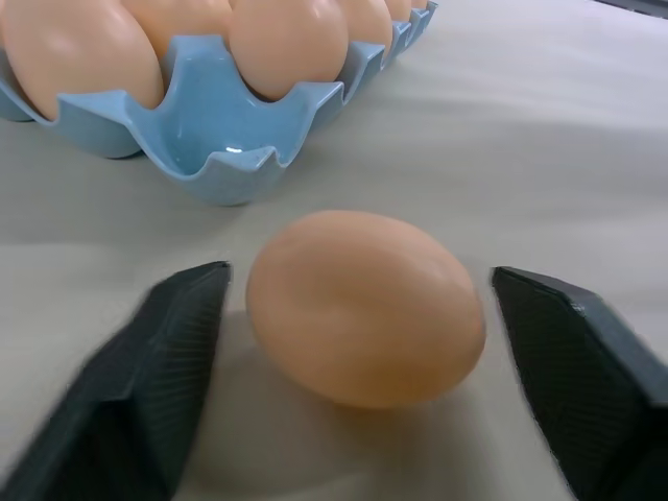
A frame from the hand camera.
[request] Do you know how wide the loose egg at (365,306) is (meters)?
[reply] Best guess: 0.05 meters.
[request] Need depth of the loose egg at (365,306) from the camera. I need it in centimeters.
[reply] About 8 centimeters from the camera.
